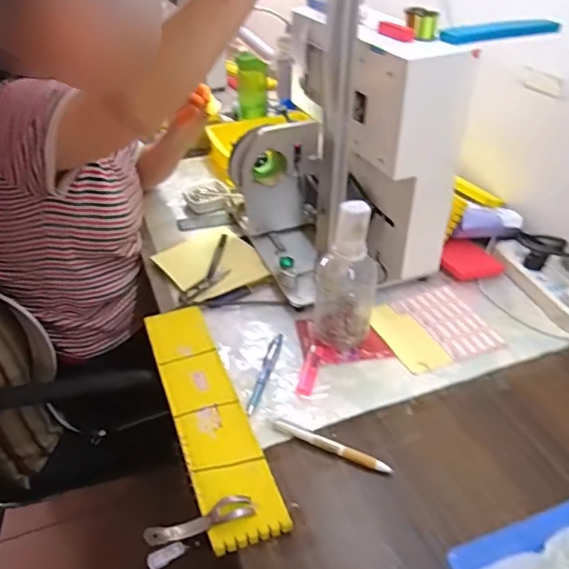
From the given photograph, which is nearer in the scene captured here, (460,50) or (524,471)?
(524,471)

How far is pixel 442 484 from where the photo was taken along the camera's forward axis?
22.58 inches

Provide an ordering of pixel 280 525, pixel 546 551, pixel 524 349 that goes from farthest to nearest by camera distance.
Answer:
pixel 524 349 → pixel 280 525 → pixel 546 551

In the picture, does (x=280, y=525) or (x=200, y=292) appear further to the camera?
(x=200, y=292)

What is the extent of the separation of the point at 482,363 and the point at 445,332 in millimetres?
65

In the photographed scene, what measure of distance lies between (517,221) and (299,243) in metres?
0.35

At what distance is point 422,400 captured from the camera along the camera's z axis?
665mm

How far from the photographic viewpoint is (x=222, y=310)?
79.6cm

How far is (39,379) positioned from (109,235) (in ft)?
0.83

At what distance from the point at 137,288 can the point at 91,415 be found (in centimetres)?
22.9

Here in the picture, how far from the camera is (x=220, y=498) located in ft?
1.78

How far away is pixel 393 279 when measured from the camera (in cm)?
83.1

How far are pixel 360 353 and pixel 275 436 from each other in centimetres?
18.0

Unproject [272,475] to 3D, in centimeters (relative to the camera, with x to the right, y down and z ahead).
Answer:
(-1.3, 20.2, 57.1)

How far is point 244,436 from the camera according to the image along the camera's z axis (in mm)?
604

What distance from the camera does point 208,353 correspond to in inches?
27.93

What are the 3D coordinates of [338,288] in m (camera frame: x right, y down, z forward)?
(0.071, 0.005, 0.732)

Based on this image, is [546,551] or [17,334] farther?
[17,334]

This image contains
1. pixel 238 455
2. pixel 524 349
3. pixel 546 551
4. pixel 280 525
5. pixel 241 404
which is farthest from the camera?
pixel 524 349

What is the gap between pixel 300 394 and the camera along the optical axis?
668 millimetres

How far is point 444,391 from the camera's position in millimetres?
675

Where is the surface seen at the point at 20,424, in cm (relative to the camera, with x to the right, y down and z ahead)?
(-41.5, 22.2, 82.3)

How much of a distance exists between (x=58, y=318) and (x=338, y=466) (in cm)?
52.4
